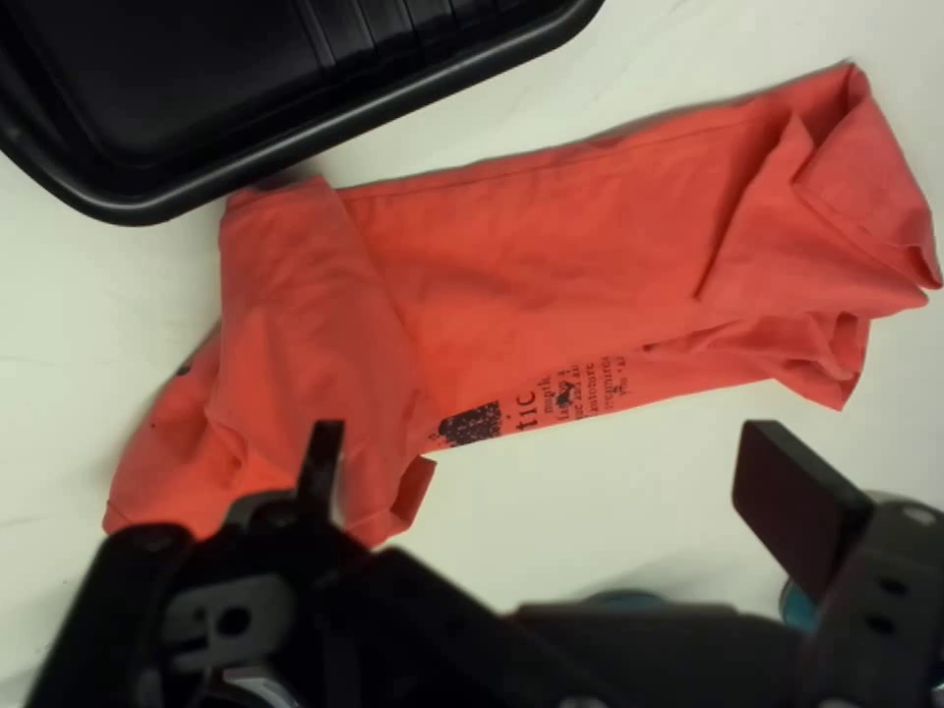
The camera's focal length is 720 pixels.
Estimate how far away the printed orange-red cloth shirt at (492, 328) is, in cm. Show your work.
Actual size ~ 39.1 cm
Opposite edges: (157, 399), (933, 236)
Apparent size = sqrt((933 - 157)**2 + (399 - 236)**2) = 793 px
Distance from the camera = focal length * actual size / apparent size = 720 * 39.1 / 793 = 35.5 cm
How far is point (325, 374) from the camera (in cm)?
28.2
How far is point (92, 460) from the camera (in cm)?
38.6
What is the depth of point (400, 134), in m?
0.322
